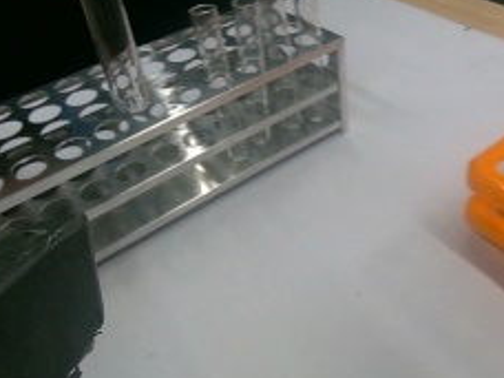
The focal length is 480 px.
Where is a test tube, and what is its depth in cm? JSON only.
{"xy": [122, 74], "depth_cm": 27.3}
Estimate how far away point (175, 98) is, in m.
0.281
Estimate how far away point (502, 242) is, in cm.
25.3
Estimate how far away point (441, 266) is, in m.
0.266
